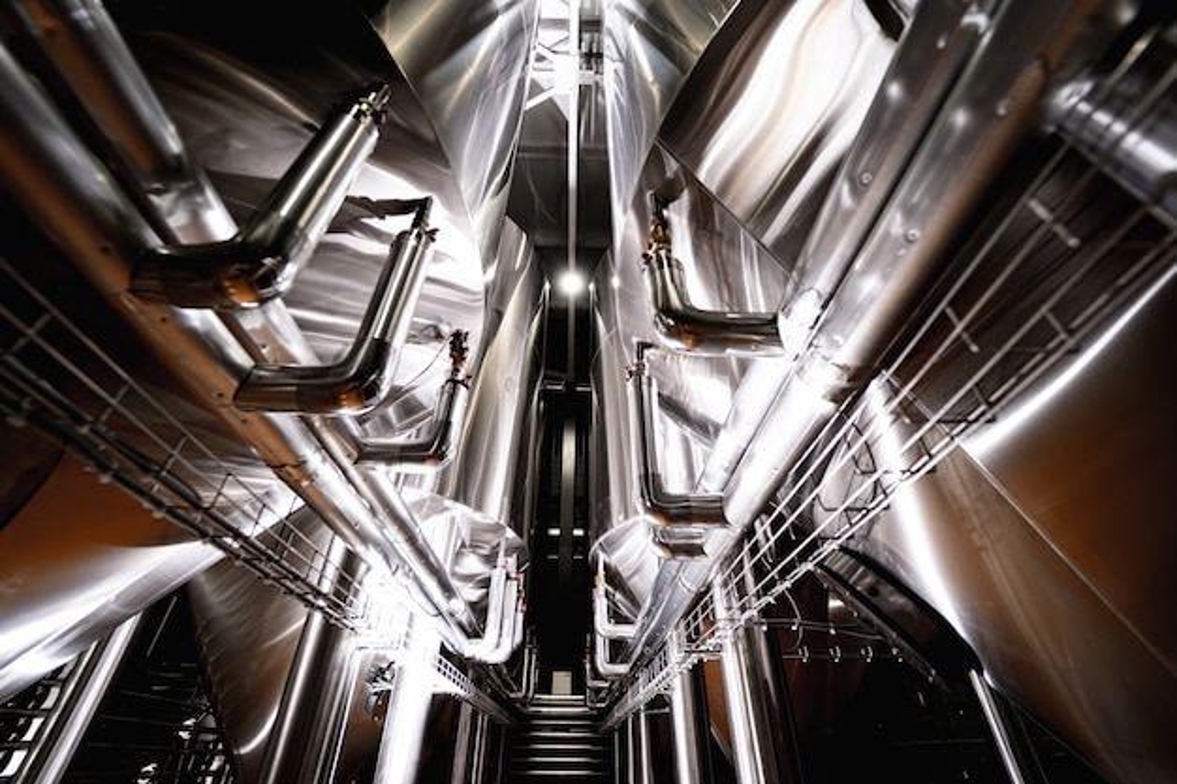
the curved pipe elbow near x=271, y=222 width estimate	13.8 cm
